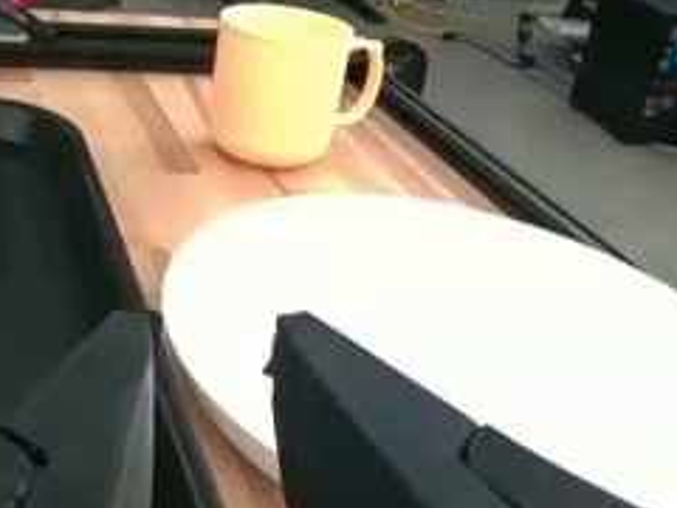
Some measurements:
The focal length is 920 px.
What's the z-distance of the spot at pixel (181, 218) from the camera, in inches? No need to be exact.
Depth: 20 in.
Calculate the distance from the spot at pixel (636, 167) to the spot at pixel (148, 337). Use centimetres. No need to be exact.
They're about 330 cm apart.
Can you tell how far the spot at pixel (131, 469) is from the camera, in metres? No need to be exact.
The spot at pixel (131, 469) sits about 0.07 m away.
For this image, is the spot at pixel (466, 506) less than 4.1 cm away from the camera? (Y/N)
N
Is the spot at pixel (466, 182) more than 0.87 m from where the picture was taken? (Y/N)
N
